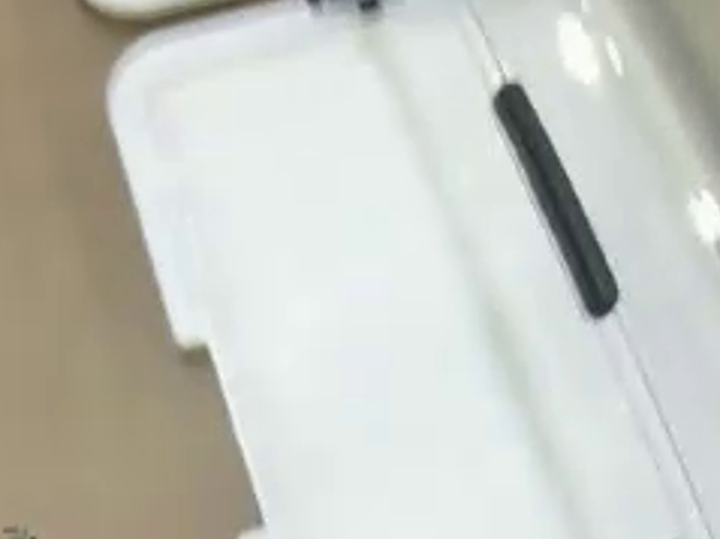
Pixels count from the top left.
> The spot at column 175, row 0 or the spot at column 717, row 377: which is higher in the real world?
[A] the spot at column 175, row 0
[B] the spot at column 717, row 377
[B]
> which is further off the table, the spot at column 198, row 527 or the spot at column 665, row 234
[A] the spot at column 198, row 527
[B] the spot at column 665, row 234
[B]
